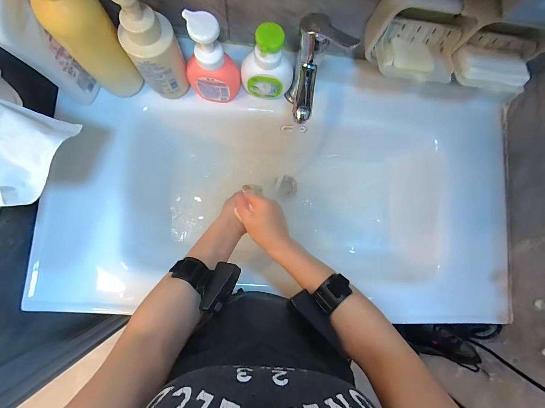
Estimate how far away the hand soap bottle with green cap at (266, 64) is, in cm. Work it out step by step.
Endpoints: (267, 21), (267, 99)
Real span ≈ 13.1 cm
Apparent span = 99 - 21 = 78 px
Focal length ≈ 250 px
Distance from the camera = focal length × real span / apparent span = 250 × 13.1 / 78 = 42.0 cm
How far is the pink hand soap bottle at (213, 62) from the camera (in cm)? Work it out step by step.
Endpoints: (206, 11), (214, 102)
Real span ≈ 14.8 cm
Apparent span = √((214 - 206)² + (102 - 11)²) = 91 px
Distance from the camera = focal length × real span / apparent span = 250 × 14.8 / 91 = 40.7 cm
